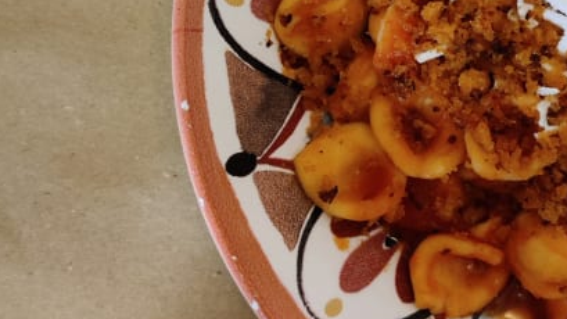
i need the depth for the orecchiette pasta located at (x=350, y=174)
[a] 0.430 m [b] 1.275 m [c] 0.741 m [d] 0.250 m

d

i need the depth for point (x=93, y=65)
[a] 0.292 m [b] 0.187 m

a

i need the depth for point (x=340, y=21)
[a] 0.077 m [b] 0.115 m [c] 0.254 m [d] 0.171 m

c

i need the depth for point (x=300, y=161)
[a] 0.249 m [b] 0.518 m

a

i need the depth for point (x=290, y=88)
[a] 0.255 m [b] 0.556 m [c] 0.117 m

a

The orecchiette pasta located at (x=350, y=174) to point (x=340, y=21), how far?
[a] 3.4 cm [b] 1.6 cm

a

